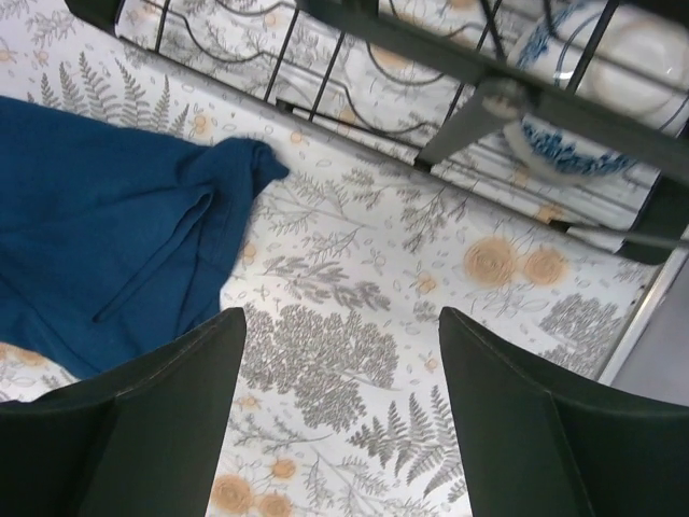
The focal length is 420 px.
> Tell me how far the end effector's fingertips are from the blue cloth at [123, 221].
26.4 centimeters
